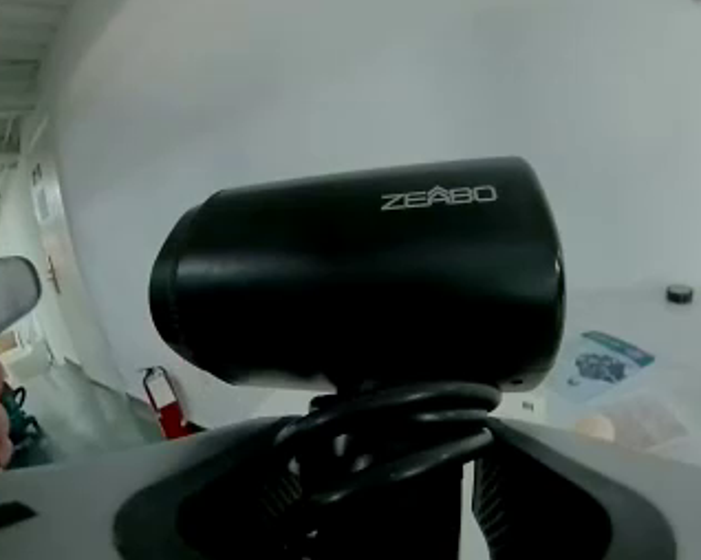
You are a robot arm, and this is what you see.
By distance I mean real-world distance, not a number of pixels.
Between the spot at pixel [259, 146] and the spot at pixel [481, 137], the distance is 23.9 inches.
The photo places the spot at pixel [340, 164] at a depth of 30.6 inches.
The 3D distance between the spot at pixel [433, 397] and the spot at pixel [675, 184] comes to 27.3 inches.
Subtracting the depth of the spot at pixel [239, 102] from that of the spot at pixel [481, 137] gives -11.3 inches.
